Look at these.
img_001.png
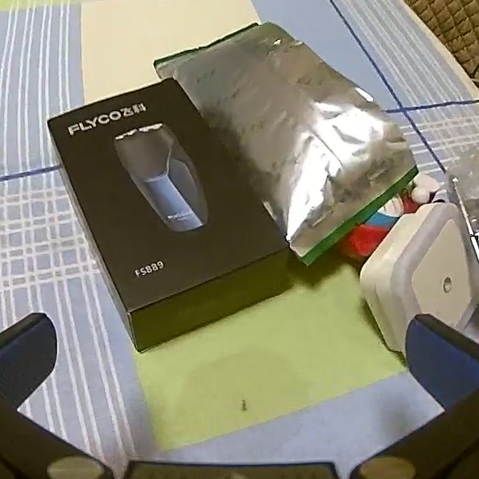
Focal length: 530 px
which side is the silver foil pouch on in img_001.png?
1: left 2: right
2: right
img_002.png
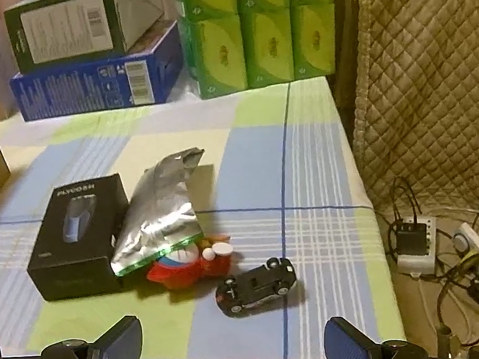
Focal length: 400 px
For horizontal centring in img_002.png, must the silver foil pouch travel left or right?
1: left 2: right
2: right
